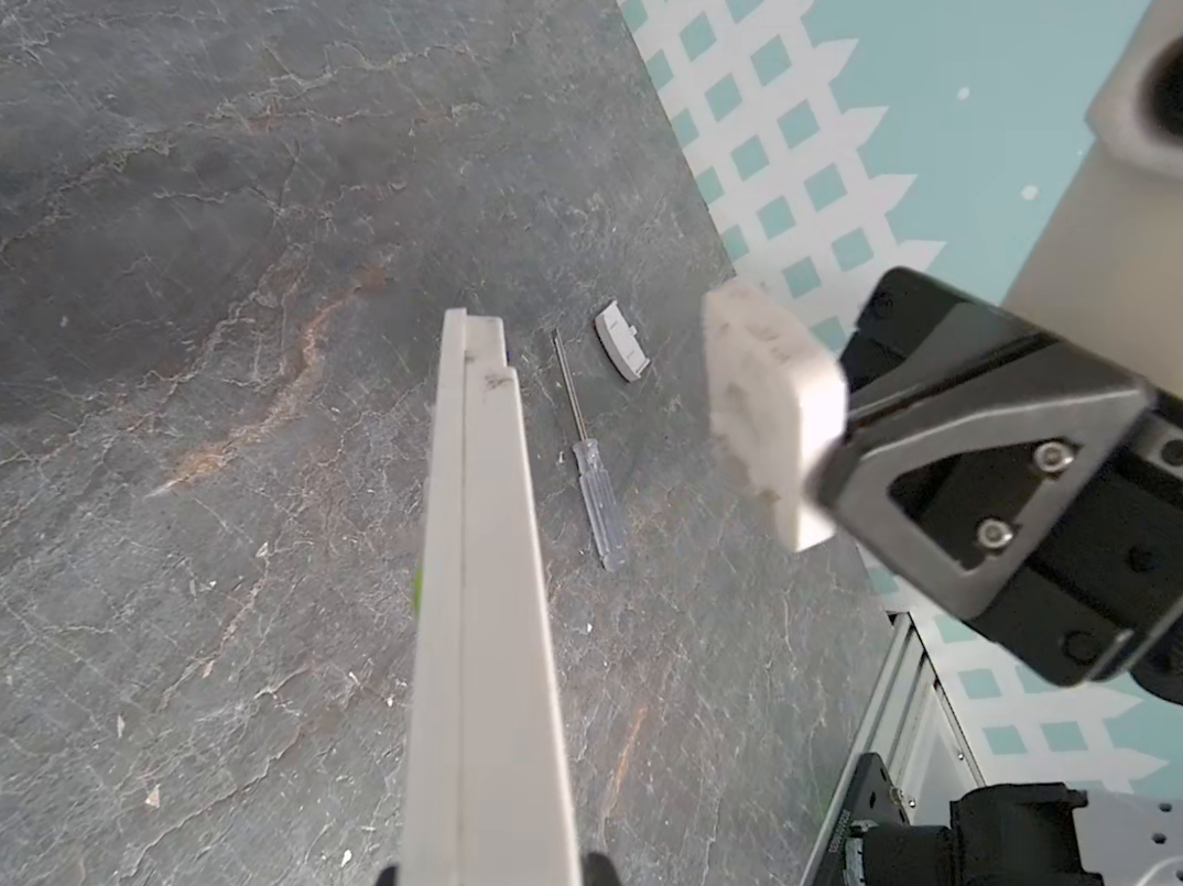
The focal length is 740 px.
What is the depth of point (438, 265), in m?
0.414
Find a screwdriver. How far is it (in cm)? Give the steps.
Location: (605, 515)
Edge pixels: (554, 329), (618, 566)
Span in the image = sqrt((618 - 554)**2 + (566 - 329)**2) = 245 px
Real span ~ 14.5 cm
Depth = focal length * real span / span in the image = 740 * 14.5 / 245 = 43.8 cm
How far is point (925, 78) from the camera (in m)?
0.619
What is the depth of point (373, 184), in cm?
39.8
